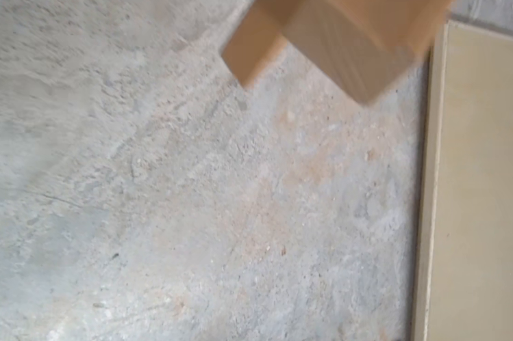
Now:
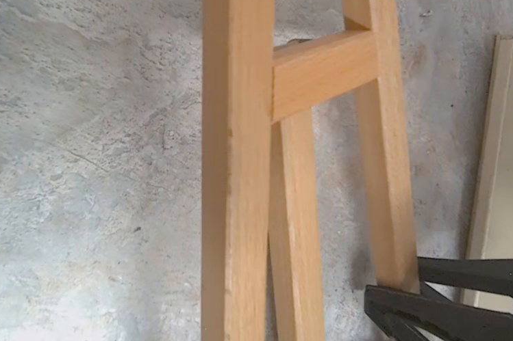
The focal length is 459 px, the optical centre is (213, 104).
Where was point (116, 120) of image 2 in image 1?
[84, 158]
